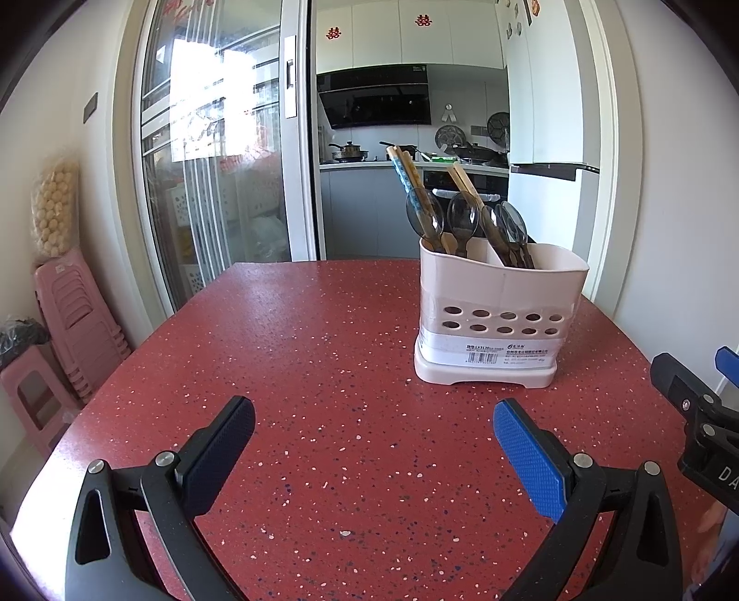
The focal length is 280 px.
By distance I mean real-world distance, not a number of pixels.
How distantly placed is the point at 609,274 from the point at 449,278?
47.1cm

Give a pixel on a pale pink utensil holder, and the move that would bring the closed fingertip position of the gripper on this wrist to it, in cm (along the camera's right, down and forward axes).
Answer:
(499, 318), offset (10.9, -3.3, 9.7)

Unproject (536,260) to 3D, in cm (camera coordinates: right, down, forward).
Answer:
(17.2, -5.9, 26.0)

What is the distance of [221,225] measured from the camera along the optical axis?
27.98 inches

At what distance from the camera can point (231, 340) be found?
35.1cm

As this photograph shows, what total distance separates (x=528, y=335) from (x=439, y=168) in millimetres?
1821

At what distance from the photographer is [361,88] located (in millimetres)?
1778

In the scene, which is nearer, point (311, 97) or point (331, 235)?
point (311, 97)

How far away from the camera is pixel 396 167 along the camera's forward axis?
10.18 inches

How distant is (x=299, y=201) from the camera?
0.592 metres

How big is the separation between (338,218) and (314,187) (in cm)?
152.4

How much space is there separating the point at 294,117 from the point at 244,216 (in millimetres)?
345

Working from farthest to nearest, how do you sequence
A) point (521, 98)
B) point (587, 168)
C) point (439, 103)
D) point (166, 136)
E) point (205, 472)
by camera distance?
1. point (439, 103)
2. point (521, 98)
3. point (166, 136)
4. point (587, 168)
5. point (205, 472)

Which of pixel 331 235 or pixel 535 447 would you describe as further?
pixel 331 235

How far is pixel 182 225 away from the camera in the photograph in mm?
756

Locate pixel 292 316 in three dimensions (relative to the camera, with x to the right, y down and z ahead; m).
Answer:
(-0.117, 0.000, 0.403)

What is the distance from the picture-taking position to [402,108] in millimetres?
1888

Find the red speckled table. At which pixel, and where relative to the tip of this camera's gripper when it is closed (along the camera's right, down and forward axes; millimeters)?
(323, 370), offset (-53, 23, 169)

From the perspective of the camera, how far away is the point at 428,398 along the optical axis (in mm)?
259

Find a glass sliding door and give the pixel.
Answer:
(216, 162)
